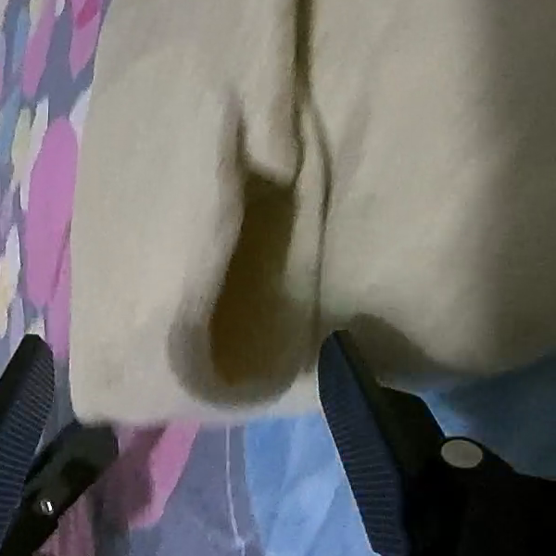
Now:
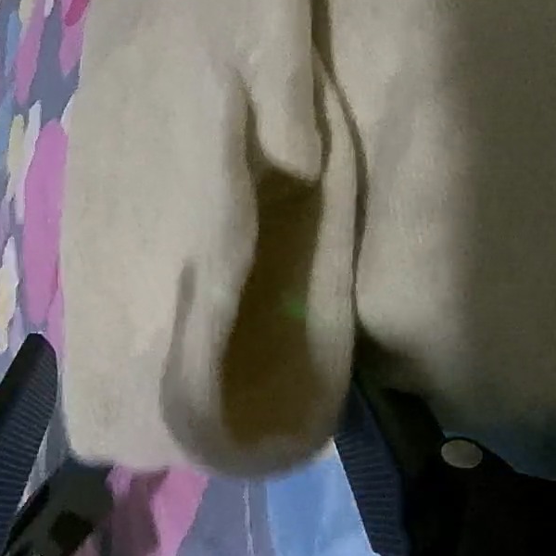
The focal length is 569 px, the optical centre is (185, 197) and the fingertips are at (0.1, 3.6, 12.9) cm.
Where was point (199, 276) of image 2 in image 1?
[191, 263]
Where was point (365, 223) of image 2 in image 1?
[329, 217]
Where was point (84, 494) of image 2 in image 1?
[89, 444]
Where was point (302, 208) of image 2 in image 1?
[280, 205]
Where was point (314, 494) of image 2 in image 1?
[284, 441]
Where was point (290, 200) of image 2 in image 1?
[270, 199]
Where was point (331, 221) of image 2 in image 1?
[302, 216]
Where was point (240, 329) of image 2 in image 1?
[225, 301]
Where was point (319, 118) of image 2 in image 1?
[296, 131]
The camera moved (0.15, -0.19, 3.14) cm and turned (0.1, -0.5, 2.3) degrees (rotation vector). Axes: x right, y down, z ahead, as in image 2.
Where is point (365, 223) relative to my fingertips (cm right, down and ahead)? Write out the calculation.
Same point in image 1: (329, 217)
Lens distortion: too large to triangulate
Depth by eye ≈ 11.2 cm
Right of the camera ≈ 3.7 cm
Down from the camera ≈ 0.5 cm
Offset = (right, down, depth) - fingertips = (3.7, 0.5, 11.2) - (0.1, 3.6, 12.9) = (3.6, -3.1, -1.7) cm
Would closing now pinch that exact spot? no
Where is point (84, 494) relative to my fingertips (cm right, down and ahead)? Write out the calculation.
Same point in image 1: (89, 444)
Lens distortion: too large to triangulate
Depth by eye ≈ 17.4 cm
Right of the camera ≈ -3.5 cm
Down from the camera ≈ 10.2 cm
Offset = (right, down, depth) - fingertips = (-3.5, 10.2, 17.4) - (0.1, 3.6, 12.9) = (-3.6, 6.6, 4.5) cm
Would closing now pinch that exact spot? no
